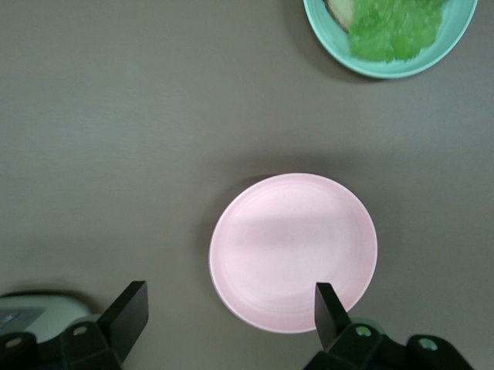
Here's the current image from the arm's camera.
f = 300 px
- Say the depth of the pink plate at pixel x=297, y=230.
- 37.3 centimetres
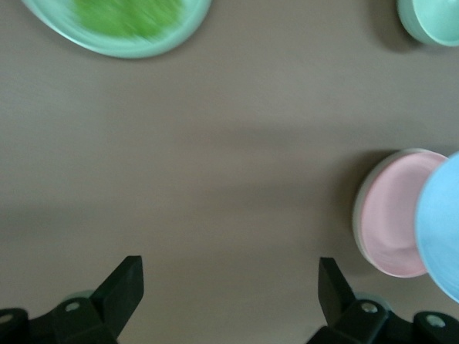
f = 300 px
- Say the depth of the blue plate at pixel x=455, y=212.
- 43.5 centimetres
